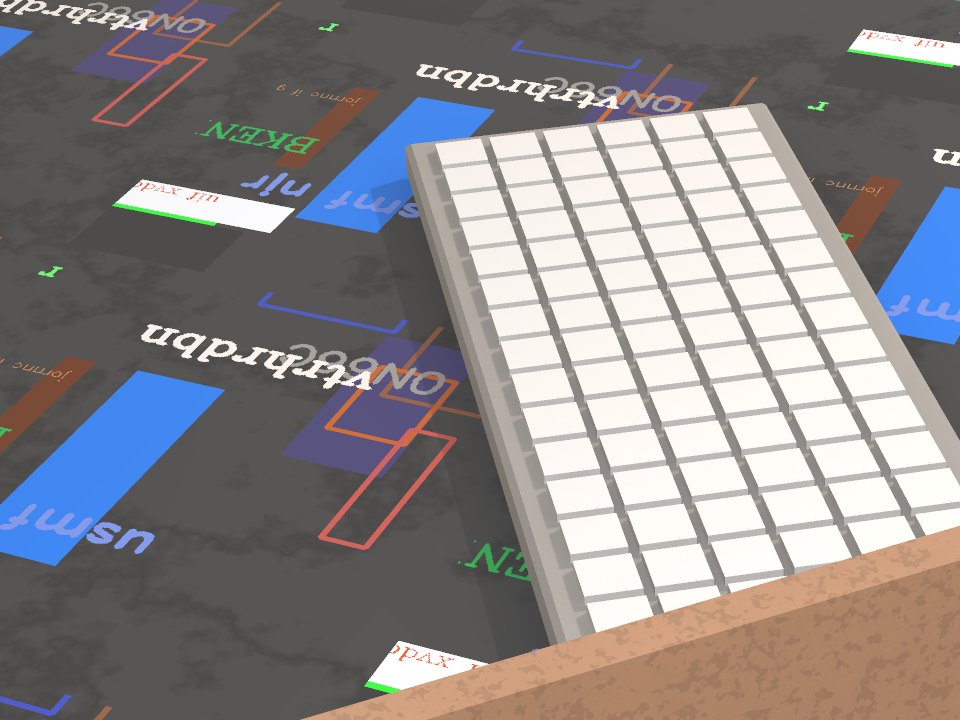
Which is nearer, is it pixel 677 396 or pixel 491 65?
pixel 677 396

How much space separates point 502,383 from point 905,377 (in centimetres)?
12.0

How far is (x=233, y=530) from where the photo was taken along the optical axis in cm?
75.5

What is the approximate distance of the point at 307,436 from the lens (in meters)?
0.794

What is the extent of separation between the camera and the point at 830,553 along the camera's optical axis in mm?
704

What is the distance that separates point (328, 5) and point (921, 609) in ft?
2.123

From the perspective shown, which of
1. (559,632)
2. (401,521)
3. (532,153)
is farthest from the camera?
(532,153)

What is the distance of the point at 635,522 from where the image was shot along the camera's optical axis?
720 millimetres

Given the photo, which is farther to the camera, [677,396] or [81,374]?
[81,374]

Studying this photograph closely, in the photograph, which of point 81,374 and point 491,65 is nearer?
point 81,374

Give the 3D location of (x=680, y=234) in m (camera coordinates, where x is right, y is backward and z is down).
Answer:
(0.065, -0.853, -0.041)

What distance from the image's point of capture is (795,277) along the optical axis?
32.54 inches

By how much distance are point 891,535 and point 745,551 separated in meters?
0.040

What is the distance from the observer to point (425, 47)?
101.8 cm

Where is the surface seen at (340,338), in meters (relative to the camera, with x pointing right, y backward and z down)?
(-0.045, -0.840, -0.007)

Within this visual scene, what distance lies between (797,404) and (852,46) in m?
0.275

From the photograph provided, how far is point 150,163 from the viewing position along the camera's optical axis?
37.30 inches

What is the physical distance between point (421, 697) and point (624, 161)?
0.492m

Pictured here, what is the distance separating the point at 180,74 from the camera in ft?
3.307

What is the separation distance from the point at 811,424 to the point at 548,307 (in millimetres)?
106

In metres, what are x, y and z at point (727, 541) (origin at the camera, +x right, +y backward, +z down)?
(0.067, -0.711, 0.049)

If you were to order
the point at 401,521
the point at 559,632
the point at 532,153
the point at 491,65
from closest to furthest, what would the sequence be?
the point at 559,632, the point at 401,521, the point at 532,153, the point at 491,65

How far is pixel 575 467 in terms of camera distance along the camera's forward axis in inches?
29.28
